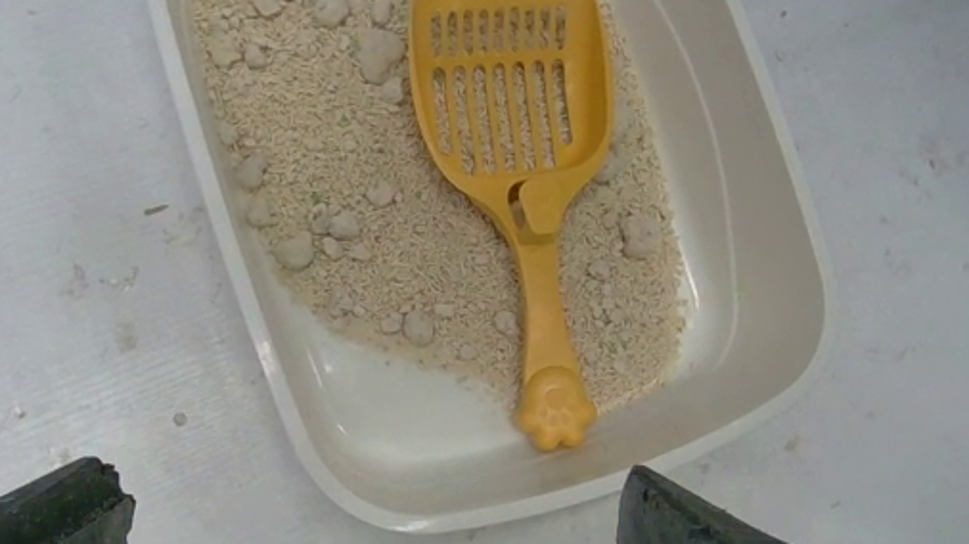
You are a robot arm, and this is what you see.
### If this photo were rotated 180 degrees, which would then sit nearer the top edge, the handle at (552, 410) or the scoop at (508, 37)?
the handle

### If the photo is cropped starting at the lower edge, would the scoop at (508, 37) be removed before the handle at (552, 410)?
no

